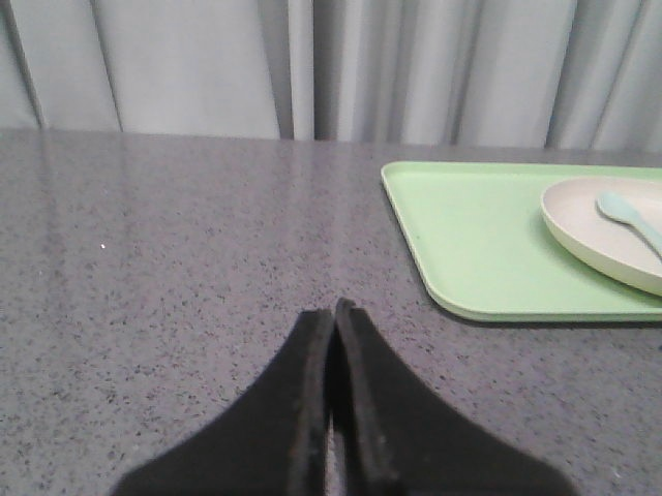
depth of the spot at (507, 36)
Give it in centimeters. Reply in plain English. The depth of the spot at (507, 36) is 61.0 centimetres.
Where along the depth axis is the spot at (306, 144), counting from the camera? Give it in centimeters. Reply in plain English. From the look of it, the spot at (306, 144) is 63.8 centimetres from the camera.
How far into the scene is the spot at (277, 127), counting from the camera? Give it in centimeters. Reply in plain English. The range from the camera to the spot at (277, 127) is 64.4 centimetres.
What's the depth of the spot at (145, 299) in this frame? Give it in centimeters. Reply in plain English. The spot at (145, 299) lies at roughly 33.8 centimetres from the camera.
Compute the depth of the spot at (50, 425) in camera coordinates. Give it in centimeters. Reply in plain English. The depth of the spot at (50, 425) is 24.6 centimetres.
distance camera the spot at (415, 112)
Give it in centimeters. Reply in plain English. The distance from the camera to the spot at (415, 112) is 64.2 centimetres.
does the spot at (520, 248) sit further than 20 centimetres away from the lens
Write 1 for yes and 0 for no. 1
